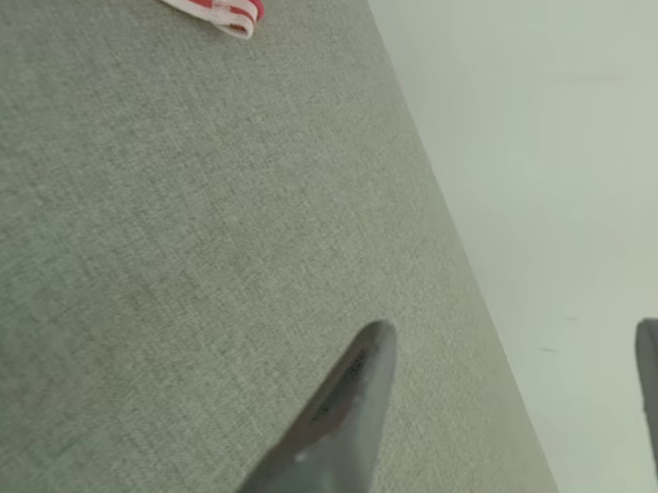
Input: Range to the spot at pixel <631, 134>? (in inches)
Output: 21.6
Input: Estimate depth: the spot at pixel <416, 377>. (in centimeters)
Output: 30.4
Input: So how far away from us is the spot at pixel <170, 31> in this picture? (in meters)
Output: 0.231
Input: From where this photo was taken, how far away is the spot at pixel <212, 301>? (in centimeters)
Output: 20.7
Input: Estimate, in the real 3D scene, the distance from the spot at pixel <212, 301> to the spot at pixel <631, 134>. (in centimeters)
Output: 48.9
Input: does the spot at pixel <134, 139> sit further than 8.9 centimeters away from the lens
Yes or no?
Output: Yes
